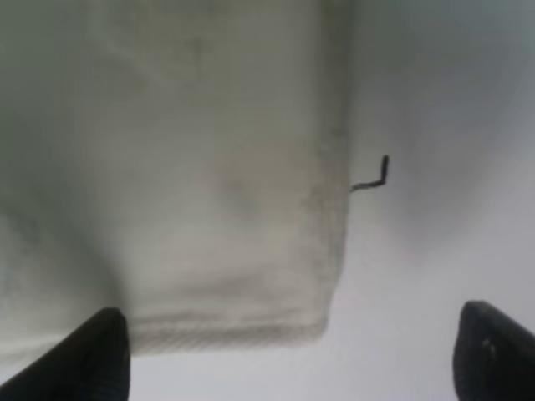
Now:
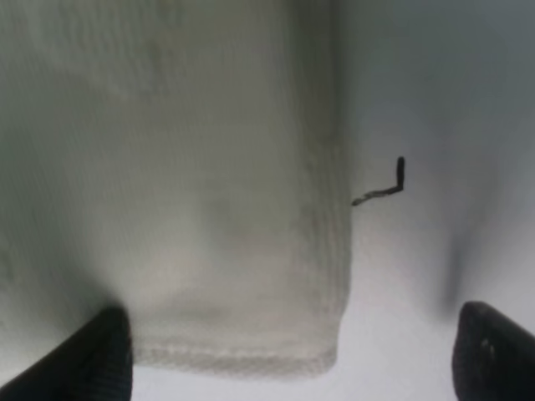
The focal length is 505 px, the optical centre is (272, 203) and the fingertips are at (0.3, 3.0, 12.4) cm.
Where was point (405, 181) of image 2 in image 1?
[387, 176]
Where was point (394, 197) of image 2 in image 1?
[378, 189]
